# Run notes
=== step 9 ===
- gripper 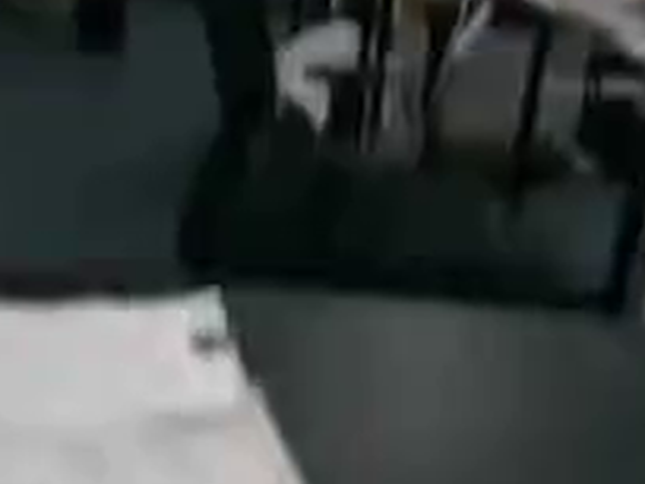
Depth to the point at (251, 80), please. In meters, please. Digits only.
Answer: 1.72
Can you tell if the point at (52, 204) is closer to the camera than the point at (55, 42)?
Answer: yes
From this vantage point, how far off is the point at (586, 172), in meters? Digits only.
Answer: 4.06
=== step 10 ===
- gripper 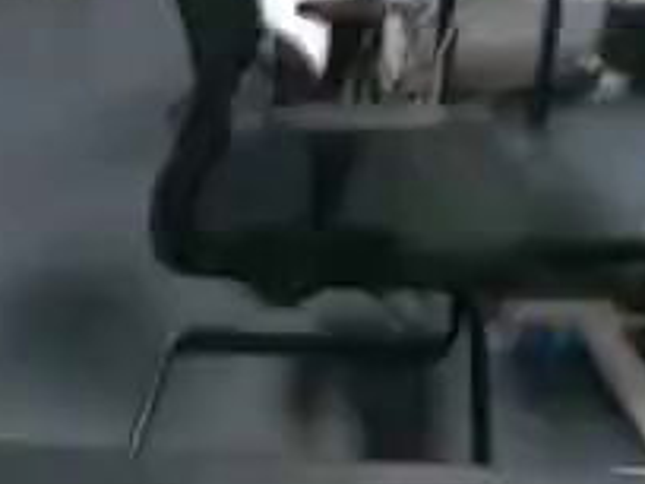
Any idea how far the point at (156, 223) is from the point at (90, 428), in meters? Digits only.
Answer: 0.51
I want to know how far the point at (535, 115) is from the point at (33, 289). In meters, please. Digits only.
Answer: 1.80
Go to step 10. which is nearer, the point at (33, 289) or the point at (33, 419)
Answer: point at (33, 419)
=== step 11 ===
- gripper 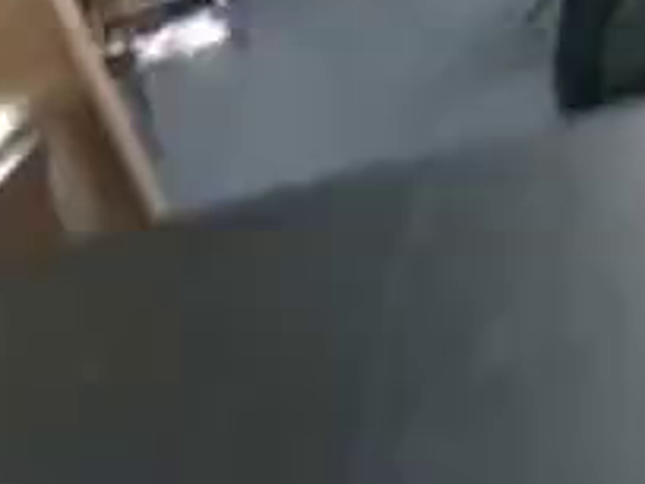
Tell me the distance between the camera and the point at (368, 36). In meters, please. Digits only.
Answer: 4.23
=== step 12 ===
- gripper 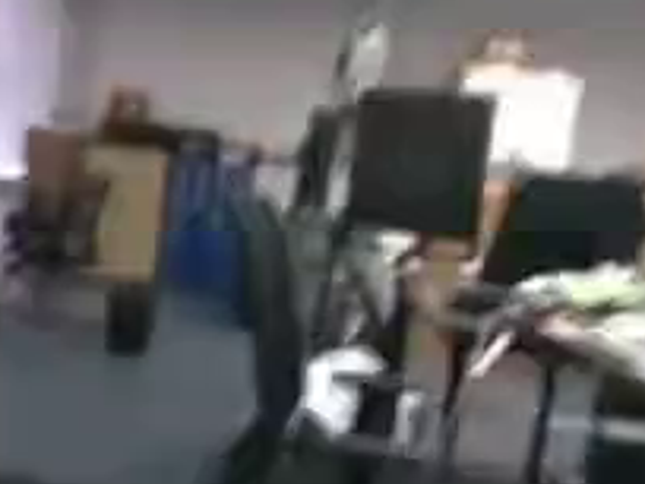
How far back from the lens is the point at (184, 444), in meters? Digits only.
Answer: 3.98
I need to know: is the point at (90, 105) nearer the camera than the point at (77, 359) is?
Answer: no
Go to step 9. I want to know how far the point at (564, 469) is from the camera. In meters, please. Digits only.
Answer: 0.53
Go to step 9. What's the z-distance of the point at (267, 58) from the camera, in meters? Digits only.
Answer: 1.79
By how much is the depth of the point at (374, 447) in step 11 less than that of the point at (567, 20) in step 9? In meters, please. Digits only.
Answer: 1.68
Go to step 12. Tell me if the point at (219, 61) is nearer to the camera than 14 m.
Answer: yes
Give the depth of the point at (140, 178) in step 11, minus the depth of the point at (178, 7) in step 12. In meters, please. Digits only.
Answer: -6.75
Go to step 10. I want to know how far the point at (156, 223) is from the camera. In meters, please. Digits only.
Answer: 1.53
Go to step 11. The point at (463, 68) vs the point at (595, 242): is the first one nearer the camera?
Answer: no
